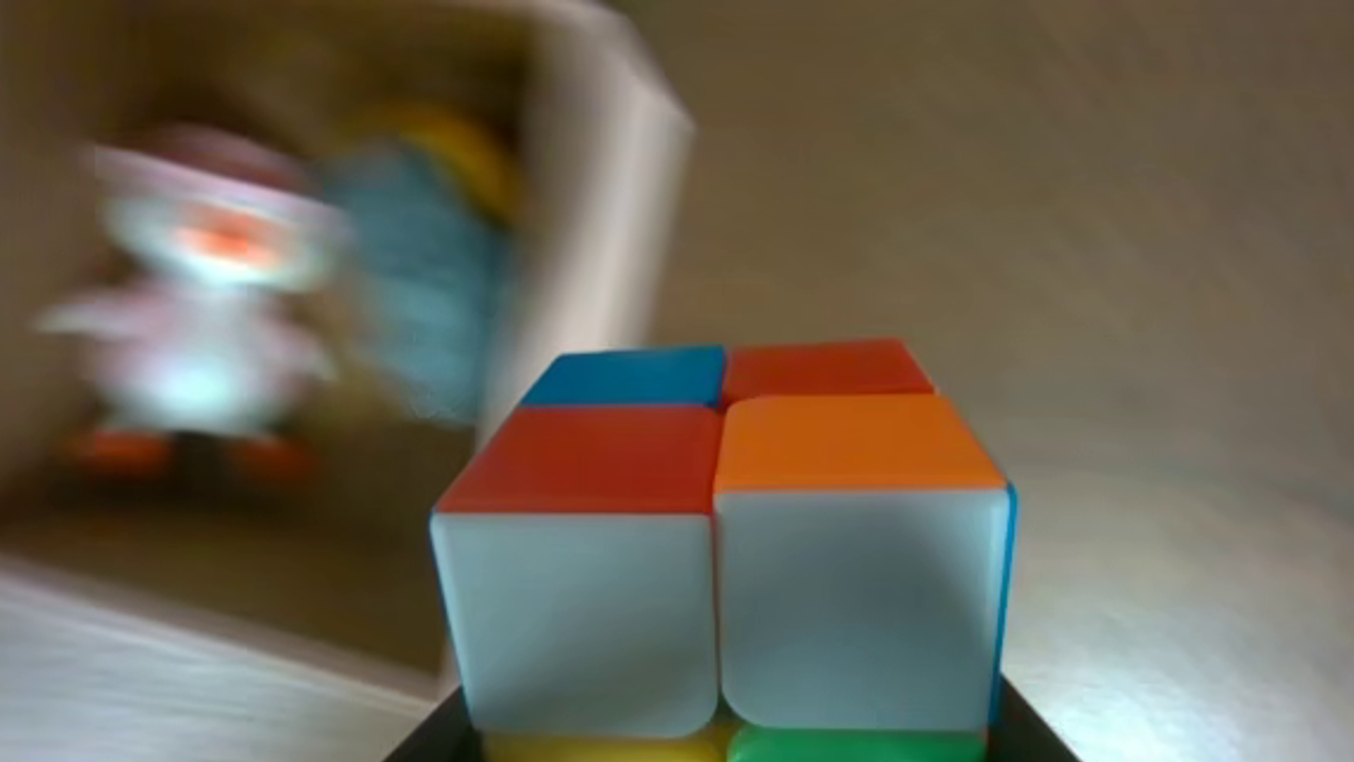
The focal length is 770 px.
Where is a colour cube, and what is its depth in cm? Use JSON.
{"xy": [720, 523], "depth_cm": 6.6}
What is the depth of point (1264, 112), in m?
0.251
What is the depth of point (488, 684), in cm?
7.2
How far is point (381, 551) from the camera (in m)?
0.305
